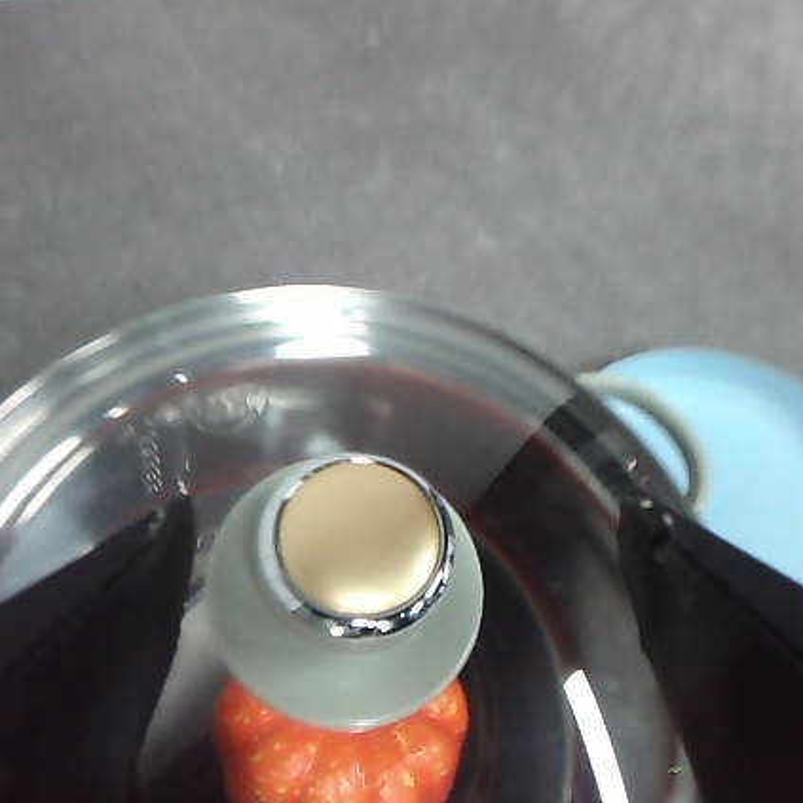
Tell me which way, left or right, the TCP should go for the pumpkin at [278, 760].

left

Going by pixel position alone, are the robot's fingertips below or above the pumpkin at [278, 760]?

above

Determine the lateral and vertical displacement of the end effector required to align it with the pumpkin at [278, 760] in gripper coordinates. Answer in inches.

left by 1.5; down by 4.9

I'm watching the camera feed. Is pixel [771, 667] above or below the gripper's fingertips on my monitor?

below

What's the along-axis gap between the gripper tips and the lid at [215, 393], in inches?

7.0

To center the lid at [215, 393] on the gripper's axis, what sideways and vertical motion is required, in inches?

left by 2.8; down by 2.1

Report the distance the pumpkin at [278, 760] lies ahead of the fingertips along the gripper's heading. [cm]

8.5

